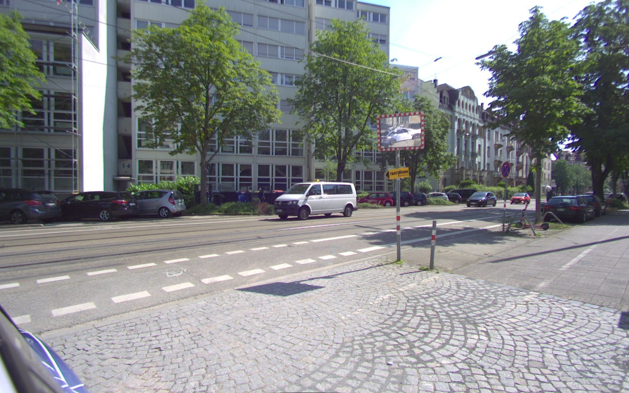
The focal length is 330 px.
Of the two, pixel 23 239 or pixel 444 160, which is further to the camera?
pixel 444 160

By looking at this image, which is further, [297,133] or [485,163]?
[485,163]

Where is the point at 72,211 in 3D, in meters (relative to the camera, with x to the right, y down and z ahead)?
(-11.65, 0.75, 16.05)

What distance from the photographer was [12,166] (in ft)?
69.3

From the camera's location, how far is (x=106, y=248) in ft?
28.5

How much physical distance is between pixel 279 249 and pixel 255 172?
26113 millimetres

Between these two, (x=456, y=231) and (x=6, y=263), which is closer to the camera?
(x=6, y=263)

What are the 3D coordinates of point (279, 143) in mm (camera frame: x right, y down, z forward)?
(-3172, -5312, 34725)

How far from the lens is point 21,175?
68.8 ft

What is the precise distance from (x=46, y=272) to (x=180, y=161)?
2560 centimetres

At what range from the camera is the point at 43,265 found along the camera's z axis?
668 cm

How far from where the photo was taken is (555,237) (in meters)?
10.8

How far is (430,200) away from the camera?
133ft

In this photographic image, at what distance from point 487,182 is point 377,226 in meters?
65.3

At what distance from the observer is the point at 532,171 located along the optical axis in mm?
14283

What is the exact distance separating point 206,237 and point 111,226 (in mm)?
6865

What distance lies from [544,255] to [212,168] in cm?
3460

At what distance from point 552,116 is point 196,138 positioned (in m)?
18.5

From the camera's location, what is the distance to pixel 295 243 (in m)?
9.60

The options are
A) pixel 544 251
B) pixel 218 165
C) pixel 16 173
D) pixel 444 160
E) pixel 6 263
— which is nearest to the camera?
pixel 6 263

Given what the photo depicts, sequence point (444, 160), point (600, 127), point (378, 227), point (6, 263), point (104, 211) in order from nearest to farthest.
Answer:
1. point (6, 263)
2. point (378, 227)
3. point (104, 211)
4. point (600, 127)
5. point (444, 160)

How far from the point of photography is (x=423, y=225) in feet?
49.9

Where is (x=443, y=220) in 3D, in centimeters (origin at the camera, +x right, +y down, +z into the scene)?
(746, 136, 1821)
